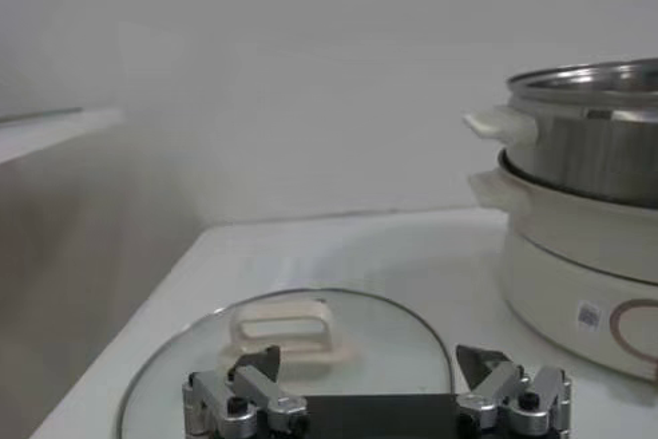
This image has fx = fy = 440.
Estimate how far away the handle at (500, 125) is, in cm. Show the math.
True span ≈ 5.5 cm
Edge pixels: (468, 125), (536, 125)
Apparent span = 536 - 468 = 68 px
Distance from the camera = focal length · true span / apparent span = 440 · 5.5 / 68 = 35.6 cm
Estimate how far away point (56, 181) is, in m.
0.739
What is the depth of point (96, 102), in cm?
68.7
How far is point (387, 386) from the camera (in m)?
0.366
